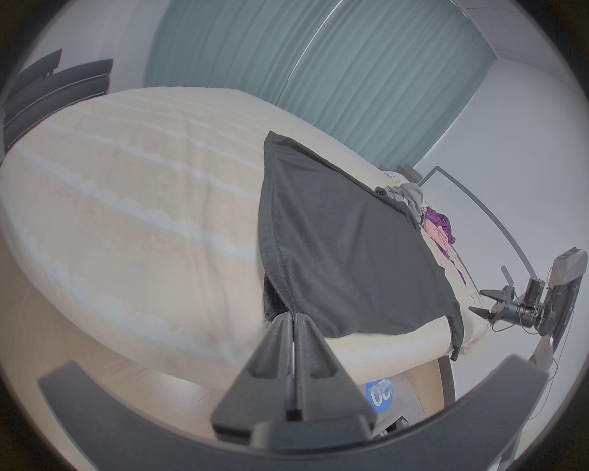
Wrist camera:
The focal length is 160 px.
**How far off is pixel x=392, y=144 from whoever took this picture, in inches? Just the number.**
56.9

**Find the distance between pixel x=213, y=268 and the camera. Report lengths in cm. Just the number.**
10.8

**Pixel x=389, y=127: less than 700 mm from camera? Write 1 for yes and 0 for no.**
0

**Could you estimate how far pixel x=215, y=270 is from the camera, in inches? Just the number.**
4.3

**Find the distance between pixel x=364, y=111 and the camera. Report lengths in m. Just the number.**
1.229

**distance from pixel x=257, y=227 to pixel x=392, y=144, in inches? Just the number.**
78.6

